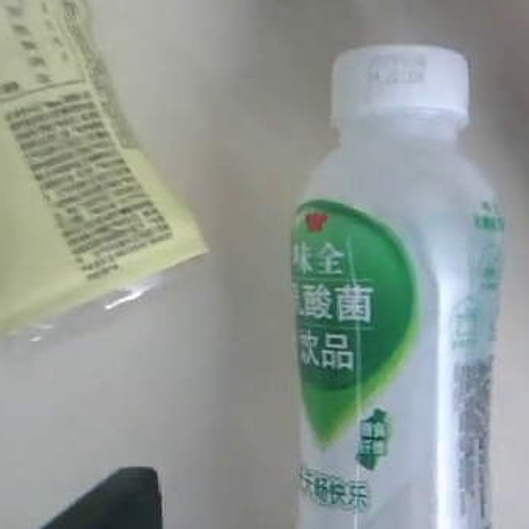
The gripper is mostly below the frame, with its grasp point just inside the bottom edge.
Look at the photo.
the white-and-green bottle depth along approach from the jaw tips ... 8.4 cm.
